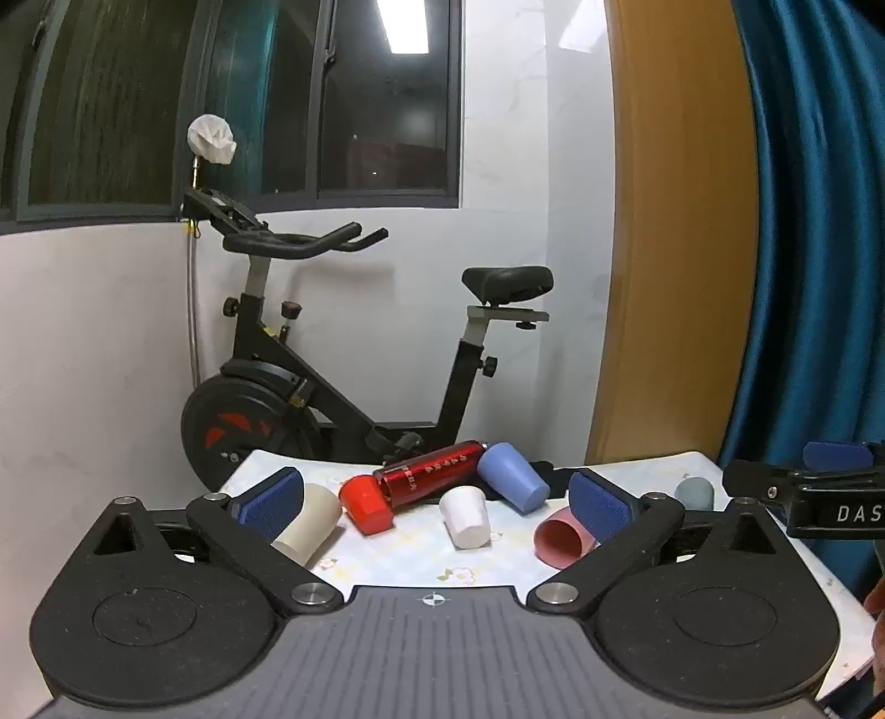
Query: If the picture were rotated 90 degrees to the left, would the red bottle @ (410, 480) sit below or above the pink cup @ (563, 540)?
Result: below
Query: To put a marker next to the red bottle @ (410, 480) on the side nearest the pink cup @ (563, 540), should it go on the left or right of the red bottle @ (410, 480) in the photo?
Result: right
